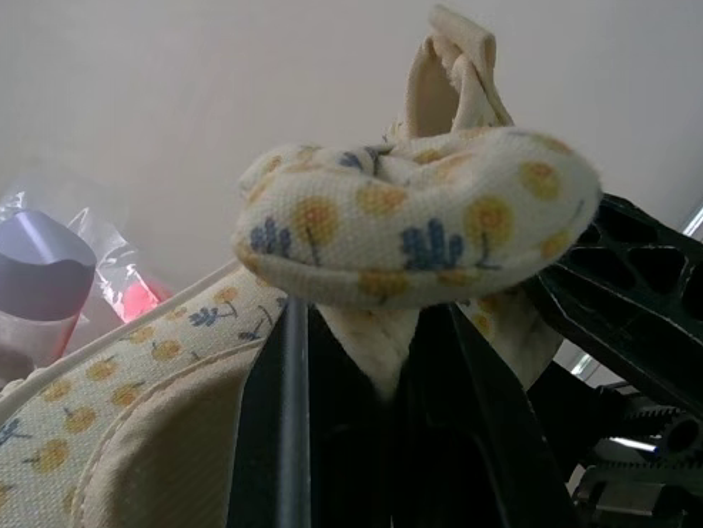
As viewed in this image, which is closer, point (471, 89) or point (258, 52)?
point (471, 89)

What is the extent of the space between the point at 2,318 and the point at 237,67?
392 millimetres

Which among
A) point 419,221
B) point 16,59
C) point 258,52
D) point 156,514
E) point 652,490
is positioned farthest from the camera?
point 258,52

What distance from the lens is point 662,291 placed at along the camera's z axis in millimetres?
98

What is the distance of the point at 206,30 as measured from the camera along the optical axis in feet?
1.733

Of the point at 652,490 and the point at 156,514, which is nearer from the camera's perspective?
the point at 156,514

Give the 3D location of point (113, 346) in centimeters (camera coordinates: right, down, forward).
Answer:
(-4.6, 1.6, 10.6)

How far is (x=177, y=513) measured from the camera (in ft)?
0.280

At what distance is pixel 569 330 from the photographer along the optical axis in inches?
4.10

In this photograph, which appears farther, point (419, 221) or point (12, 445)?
point (12, 445)

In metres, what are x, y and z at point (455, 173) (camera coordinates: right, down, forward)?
(0.011, -0.010, 0.063)

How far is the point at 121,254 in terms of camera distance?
359mm

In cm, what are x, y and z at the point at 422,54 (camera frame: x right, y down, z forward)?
(1.4, -4.1, 10.8)

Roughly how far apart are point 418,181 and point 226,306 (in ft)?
0.172

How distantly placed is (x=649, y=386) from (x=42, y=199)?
1.313 ft

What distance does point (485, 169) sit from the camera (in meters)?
0.061

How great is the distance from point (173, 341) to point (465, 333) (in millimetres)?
56

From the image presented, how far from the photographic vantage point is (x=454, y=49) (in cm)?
10.2

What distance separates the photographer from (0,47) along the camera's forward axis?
0.443 metres

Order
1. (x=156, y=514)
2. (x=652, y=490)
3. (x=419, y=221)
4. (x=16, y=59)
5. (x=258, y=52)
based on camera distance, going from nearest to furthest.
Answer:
(x=419, y=221)
(x=156, y=514)
(x=652, y=490)
(x=16, y=59)
(x=258, y=52)

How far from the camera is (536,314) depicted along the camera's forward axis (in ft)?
0.361

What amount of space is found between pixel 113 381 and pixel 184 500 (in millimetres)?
25
